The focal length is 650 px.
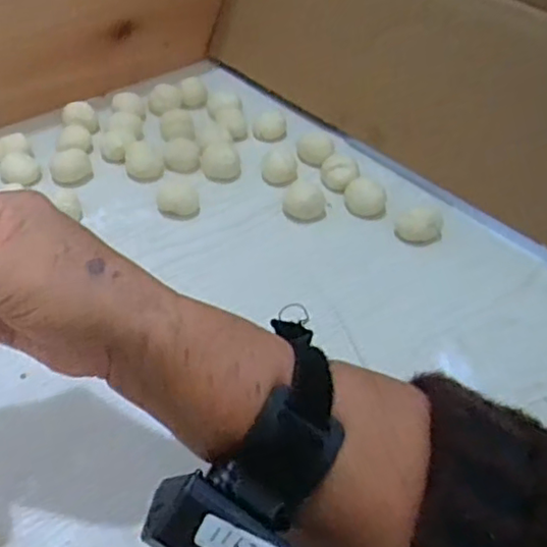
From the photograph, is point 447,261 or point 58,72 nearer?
point 447,261

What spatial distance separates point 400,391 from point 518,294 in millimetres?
206

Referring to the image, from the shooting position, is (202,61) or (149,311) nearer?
(149,311)

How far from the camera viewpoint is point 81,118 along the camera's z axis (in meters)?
0.546

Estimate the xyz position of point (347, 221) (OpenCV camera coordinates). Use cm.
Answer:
(5.9, -4.2, 52.2)

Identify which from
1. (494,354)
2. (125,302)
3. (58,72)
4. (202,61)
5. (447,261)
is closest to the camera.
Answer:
(125,302)

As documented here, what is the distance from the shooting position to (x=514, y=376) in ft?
1.438

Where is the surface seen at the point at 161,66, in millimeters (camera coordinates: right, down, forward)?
(-111, -206, 631)

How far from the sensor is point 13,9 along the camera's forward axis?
0.506 metres

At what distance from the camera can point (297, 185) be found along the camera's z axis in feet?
1.692

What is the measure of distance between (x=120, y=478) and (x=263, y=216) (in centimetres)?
23.3

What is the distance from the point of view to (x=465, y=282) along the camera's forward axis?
0.494 meters

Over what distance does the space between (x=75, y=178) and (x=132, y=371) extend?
27.2 centimetres

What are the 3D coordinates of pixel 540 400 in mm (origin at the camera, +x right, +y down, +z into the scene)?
(163, 77, 422)

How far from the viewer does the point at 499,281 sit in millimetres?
496

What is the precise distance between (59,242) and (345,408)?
0.150 meters

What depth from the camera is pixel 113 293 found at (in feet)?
0.900

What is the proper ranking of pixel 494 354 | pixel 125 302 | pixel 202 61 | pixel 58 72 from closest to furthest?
pixel 125 302
pixel 494 354
pixel 58 72
pixel 202 61

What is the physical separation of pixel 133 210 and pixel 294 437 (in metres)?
0.280

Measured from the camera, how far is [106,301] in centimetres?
27.3

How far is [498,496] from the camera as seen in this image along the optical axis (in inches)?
11.48

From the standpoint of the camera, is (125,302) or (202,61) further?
(202,61)

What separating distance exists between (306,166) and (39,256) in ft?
1.101
